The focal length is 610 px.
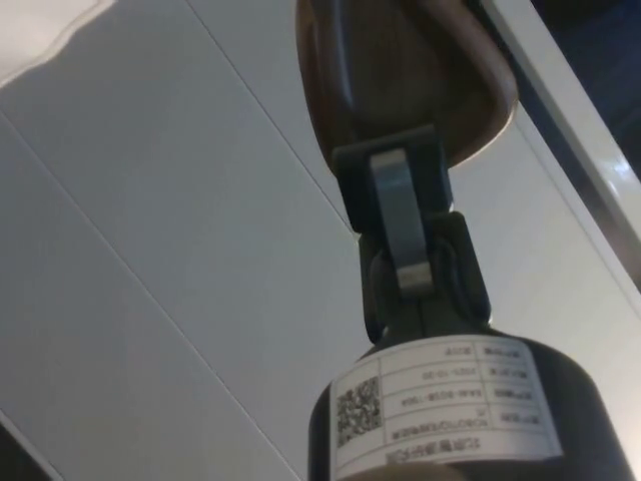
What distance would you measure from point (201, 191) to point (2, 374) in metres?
0.526

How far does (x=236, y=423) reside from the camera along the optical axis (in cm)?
120.3

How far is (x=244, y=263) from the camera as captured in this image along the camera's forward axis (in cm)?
114.1

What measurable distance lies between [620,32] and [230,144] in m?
1.521

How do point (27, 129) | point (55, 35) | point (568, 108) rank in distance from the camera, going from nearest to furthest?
point (55, 35) < point (27, 129) < point (568, 108)

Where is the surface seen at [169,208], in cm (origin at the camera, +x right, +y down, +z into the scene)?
(-28.0, -7.8, 112.2)

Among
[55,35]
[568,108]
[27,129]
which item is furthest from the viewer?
[568,108]

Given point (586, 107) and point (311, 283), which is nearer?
point (311, 283)

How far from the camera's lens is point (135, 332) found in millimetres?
1166

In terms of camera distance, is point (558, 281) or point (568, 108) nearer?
point (558, 281)

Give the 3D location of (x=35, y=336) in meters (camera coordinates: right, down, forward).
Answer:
(-0.544, 0.161, 1.166)

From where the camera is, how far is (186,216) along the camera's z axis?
1125mm

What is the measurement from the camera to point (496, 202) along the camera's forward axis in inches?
44.73

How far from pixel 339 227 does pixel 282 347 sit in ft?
0.840

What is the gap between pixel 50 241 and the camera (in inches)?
44.60

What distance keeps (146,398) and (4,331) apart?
294 millimetres

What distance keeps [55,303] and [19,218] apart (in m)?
0.168

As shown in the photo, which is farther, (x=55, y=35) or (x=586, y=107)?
(x=586, y=107)

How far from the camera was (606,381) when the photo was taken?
47.55 inches

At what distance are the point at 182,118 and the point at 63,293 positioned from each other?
0.398 m

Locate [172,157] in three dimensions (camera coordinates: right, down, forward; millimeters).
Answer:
(-271, -169, 1105)

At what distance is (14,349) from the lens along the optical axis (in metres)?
1.170

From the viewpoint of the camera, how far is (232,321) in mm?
1163
